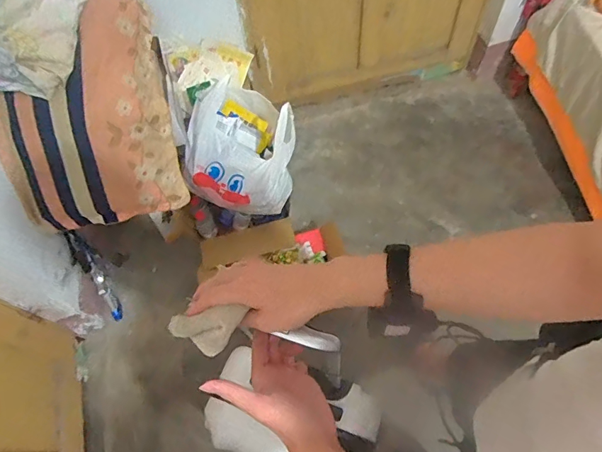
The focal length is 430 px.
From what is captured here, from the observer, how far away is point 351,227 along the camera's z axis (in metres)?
1.695

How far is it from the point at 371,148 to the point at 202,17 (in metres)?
0.850

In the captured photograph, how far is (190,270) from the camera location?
1.733 metres

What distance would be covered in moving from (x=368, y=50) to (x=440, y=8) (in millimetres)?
323

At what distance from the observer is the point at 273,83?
5.949ft

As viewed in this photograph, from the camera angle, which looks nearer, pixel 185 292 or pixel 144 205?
pixel 144 205

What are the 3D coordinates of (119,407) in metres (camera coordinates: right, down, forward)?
(-0.586, 0.583, 1.401)

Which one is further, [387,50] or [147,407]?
[387,50]

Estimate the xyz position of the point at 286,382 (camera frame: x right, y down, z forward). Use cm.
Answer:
(-1.6, 17.5, 48.7)

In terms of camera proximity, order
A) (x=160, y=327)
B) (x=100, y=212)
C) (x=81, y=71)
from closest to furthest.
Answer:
1. (x=81, y=71)
2. (x=100, y=212)
3. (x=160, y=327)

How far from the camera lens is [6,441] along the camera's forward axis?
1.066m

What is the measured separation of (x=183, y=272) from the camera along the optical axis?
171.7 cm

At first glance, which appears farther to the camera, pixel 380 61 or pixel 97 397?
pixel 380 61

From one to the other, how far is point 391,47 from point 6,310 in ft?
5.594

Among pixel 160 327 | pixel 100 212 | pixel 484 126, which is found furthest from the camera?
pixel 484 126

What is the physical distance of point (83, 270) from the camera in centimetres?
141.2

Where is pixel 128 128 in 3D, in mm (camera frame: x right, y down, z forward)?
(-450, -254, 1135)

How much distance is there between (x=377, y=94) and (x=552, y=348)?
5.283ft

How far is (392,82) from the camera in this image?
1.982m

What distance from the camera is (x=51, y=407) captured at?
1241mm

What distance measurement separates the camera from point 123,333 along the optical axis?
60.27 inches

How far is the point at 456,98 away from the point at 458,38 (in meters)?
0.251

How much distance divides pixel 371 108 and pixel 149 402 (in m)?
1.501
